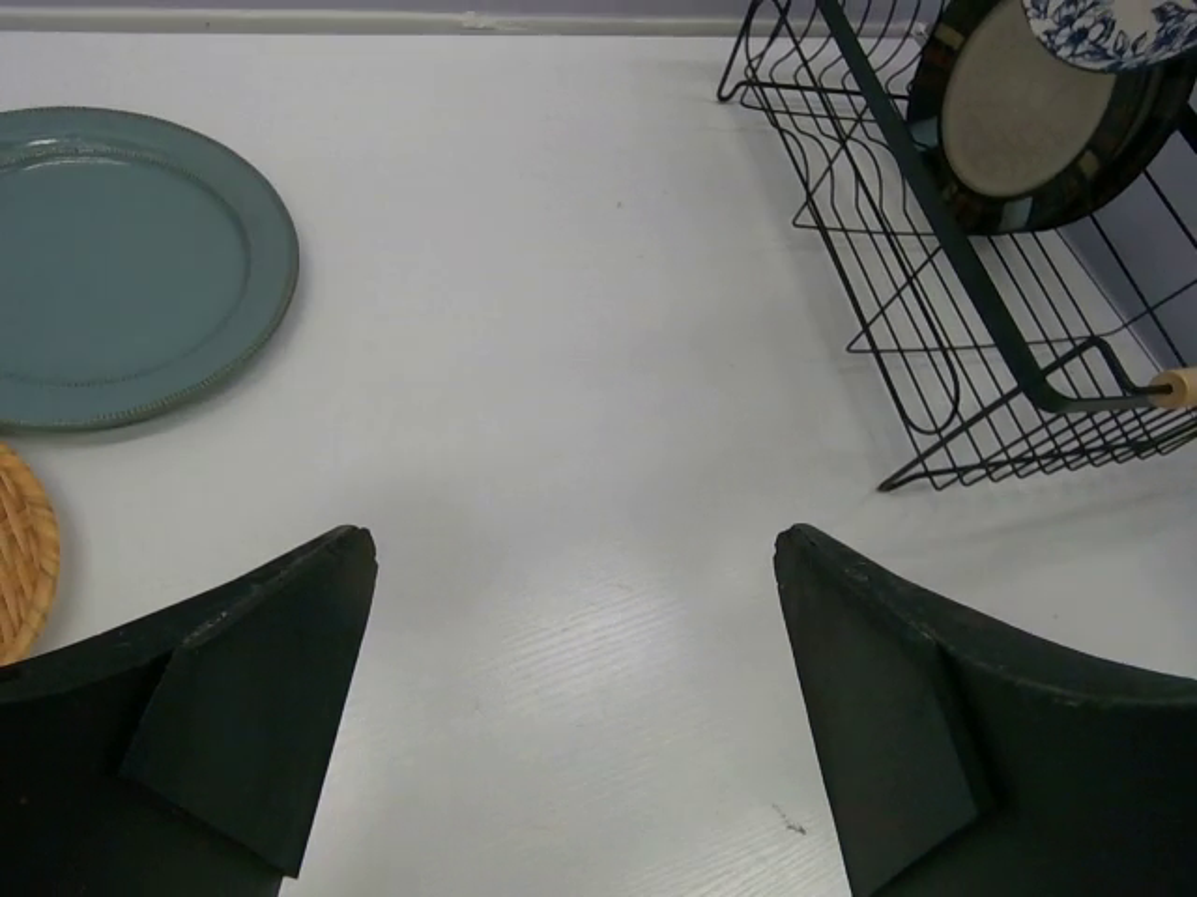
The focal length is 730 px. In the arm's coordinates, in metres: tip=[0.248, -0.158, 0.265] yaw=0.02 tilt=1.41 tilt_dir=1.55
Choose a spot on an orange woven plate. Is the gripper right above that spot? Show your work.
Orange woven plate: pixel (27, 514)
Spot straight below the gripper: (456, 736)
Gap right in the picture ≈ -0.206 m
Gap up in the picture ≈ 0.084 m
Picture right, in the arm's axes = (cos(yaw), sin(yaw)) = (cos(0.02), sin(0.02)) = (1.000, 0.020)
Picture up, in the arm's axes = (-sin(yaw), cos(yaw)) = (-0.020, 1.000)
Move = gap right · picture right + gap up · picture up = -0.206 · (1.000, 0.020) + 0.084 · (-0.020, 1.000) = (-0.208, 0.080) m
New position = tip + move = (0.248, -0.158) + (-0.208, 0.080) = (0.040, -0.078) m
Distance to move = √((-0.208)² + 0.080²) = 0.223 m
Lined up (within 0.02 m)? 0.223 ≥ 0.02, so no
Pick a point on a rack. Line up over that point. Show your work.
Rack: pixel (1020, 346)
Spot straight below the gripper: (456, 736)
Gap right in the picture ≈ 0.257 m
Gap up in the picture ≈ 0.176 m
Picture right, in the arm's axes = (cos(yaw), sin(yaw)) = (cos(0.02), sin(0.02)) = (1.000, 0.020)
Picture up, in the arm's axes = (-sin(yaw), cos(yaw)) = (-0.020, 1.000)
Move = gap right · picture right + gap up · picture up = 0.257 · (1.000, 0.020) + 0.176 · (-0.020, 1.000) = (0.253, 0.181) m
New position = tip + move = (0.248, -0.158) + (0.253, 0.181) = (0.501, 0.023) m
Distance to move = √(0.253² + 0.181²) = 0.311 m
Lined up to begin with (within 0.02 m)? 0.311 ≥ 0.02, so no
